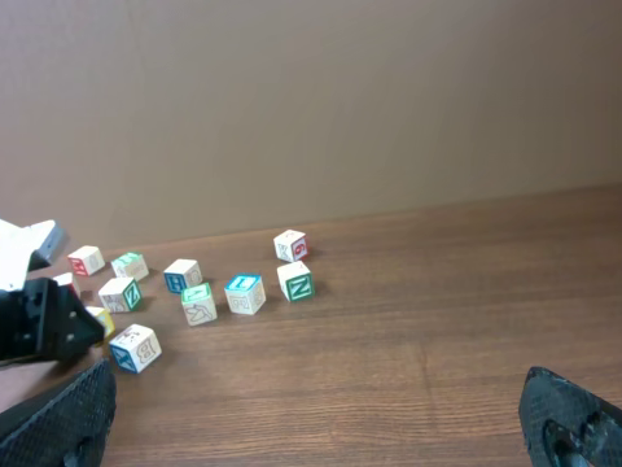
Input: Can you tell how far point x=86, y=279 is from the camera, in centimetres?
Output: 58.2 cm
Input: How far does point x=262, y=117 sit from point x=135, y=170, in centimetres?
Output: 20.4 cm
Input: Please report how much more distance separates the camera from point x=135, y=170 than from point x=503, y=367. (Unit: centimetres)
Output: 28.8 cm
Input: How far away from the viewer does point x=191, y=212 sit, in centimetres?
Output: 64.1 cm
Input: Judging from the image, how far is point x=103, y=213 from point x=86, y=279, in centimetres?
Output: 11.4 cm
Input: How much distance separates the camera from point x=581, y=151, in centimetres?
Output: 58.3 cm
